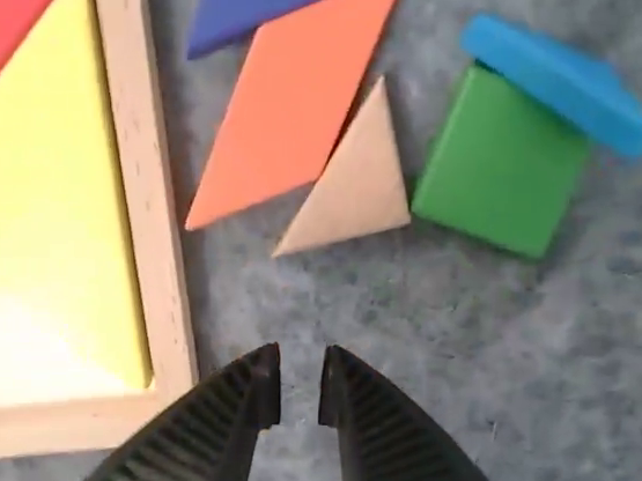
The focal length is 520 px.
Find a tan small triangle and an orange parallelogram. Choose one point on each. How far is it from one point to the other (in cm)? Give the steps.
Tan small triangle: pixel (356, 199), depth ≈ 12.4 cm
Orange parallelogram: pixel (307, 60), depth ≈ 11.6 cm
Difference across the image ≈ 3.2 cm
Depth difference = 12.4 - 11.6 = 0.8 cm
Distance = √(difference across the image² + depth difference²) = √(3.2² + 0.8²) = 3.3 cm
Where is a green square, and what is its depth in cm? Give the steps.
Pixel: (506, 162)
Edges: (438, 136), (572, 191)
Apparent size = √((572 - 438)² + (191 - 136)²) = 145 px
Physical size ≈ 3.5 cm
Distance from the camera = focal length × physical size / apparent size = 520 × 3.5 / 145 = 12.6 cm
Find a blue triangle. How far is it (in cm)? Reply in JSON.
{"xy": [575, 83], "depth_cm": 10.5}
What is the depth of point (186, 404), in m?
0.101
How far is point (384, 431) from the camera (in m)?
0.097
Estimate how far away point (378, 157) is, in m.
0.122
